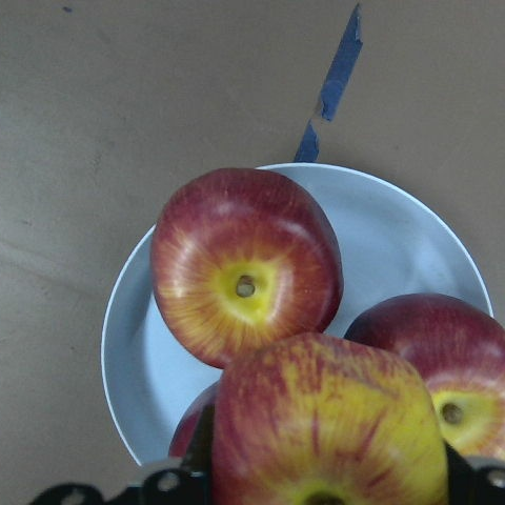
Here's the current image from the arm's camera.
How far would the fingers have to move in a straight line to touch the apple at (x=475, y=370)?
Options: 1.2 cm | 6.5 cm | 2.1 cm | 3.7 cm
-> 6.5 cm
